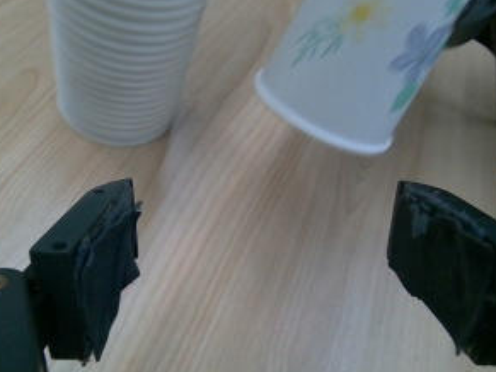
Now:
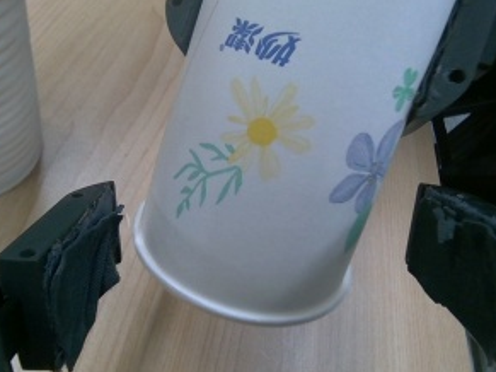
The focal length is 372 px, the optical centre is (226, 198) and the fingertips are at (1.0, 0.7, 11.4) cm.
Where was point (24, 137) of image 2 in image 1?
[170, 104]
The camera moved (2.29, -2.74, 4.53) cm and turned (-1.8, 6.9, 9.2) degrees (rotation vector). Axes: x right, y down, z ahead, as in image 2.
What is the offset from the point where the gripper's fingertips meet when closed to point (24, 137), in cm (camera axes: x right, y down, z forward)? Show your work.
Same point in image 1: (170, 104)
Lens distortion: small
With the camera's turn undone = (170, 104) rotated by (1.8, -6.9, -9.2) degrees = (107, 103)
Parallax in x = 107 - 24 = 83 px
Pixels from centre = 107 - 226 = -119 px
Depth = (focal length × move right - pixels from centre × move ahead) / parallax = (372 × 2.29 - (-119) × 4.53) / 83 = (851.88 - (-539.07)) / 83 = 1390.95 / 83 = 16.8 cm
Right of the camera = (x - centre x) × depth / focal length = (24 - 226) × 16.8 / 372 = -9.1 cm
Down from the camera = (y - centre y) × depth / focal length = (137 - 198) × 16.8 / 372 = -2.8 cm
From the fingertips = (right, down, depth) - fingertips = (-9.1, -2.8, 16.8) - (1.0, 0.7, 11.4) = (-10.1, -3.5, 5.4) cm
Between the fingers? no
